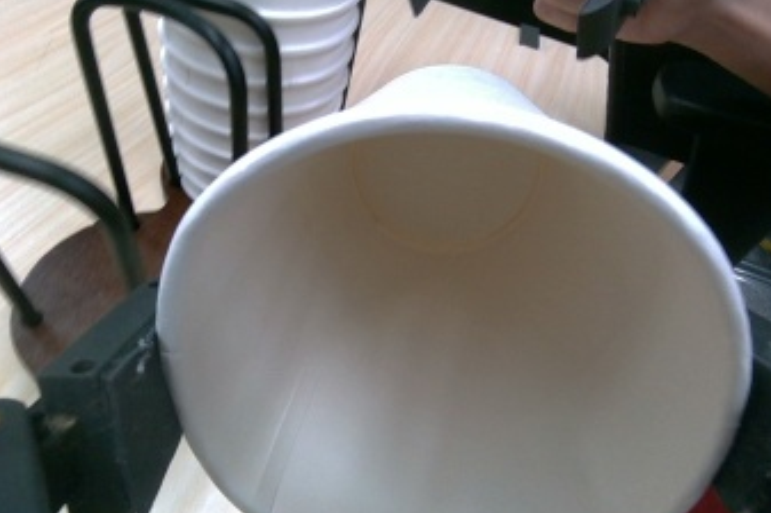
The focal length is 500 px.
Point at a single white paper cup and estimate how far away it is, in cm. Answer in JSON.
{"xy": [454, 328], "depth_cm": 12.5}
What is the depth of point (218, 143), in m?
0.230
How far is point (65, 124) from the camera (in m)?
0.308
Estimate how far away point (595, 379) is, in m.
0.086
